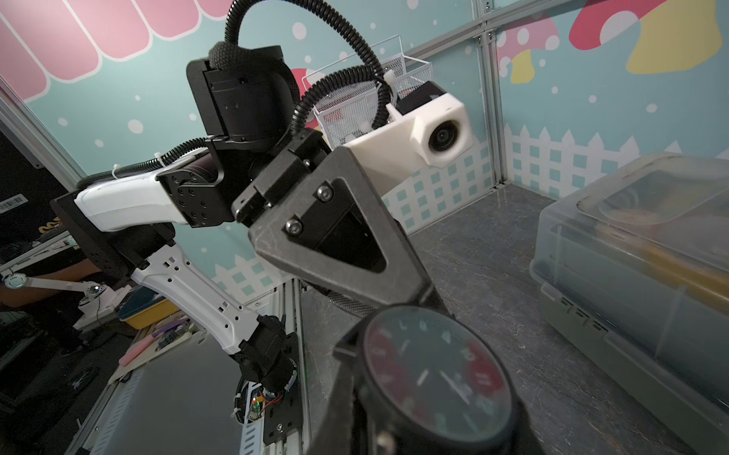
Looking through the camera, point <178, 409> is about 22 inches away.
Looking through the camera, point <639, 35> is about 17 inches away.
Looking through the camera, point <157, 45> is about 21 inches away.
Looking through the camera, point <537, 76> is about 24 inches away.
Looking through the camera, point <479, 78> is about 28 inches away.
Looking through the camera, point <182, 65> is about 21 inches away.
